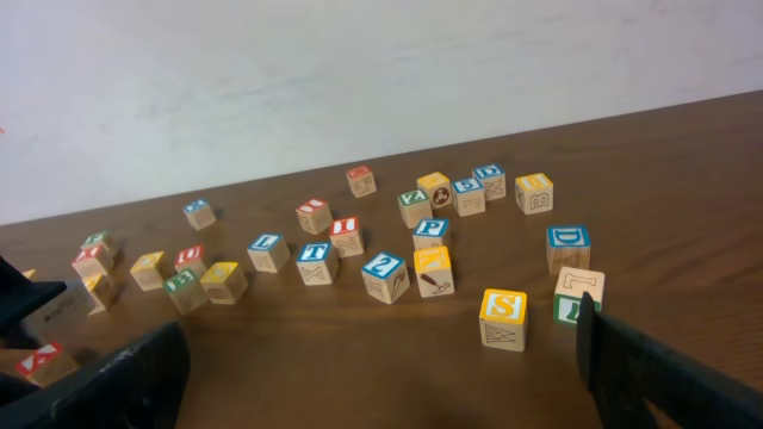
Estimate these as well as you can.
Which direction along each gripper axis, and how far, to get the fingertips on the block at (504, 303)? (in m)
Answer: 0.089 meters right, then 0.101 meters down, then 0.151 meters forward
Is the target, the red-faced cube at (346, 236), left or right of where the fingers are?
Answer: left
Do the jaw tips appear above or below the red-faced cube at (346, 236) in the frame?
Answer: below
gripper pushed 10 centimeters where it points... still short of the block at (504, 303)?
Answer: yep
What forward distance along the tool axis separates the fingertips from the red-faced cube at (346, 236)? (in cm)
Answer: 28.3 centimeters
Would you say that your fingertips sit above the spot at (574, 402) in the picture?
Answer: yep
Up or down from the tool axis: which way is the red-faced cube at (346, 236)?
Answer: down
